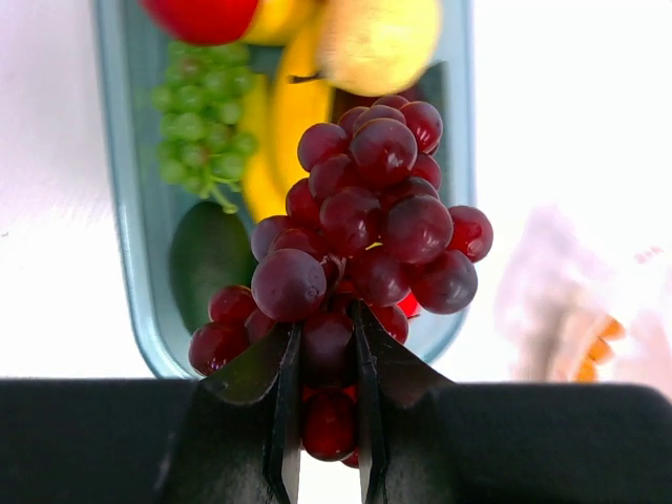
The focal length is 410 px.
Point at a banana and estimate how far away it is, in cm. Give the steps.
Pixel: (301, 104)
Edges: (273, 97), (331, 103)
Span in the image = √((331 - 273)² + (103 - 97)²) = 58 px
Actual span ≈ 4.1 cm
Distance from the camera = focal length · actual span / span in the image = 410 · 4.1 / 58 = 29.0 cm
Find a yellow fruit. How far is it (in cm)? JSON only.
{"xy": [265, 200], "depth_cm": 28.9}
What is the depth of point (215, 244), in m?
0.29
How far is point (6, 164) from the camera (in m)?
0.28
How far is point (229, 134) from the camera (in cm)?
28.3
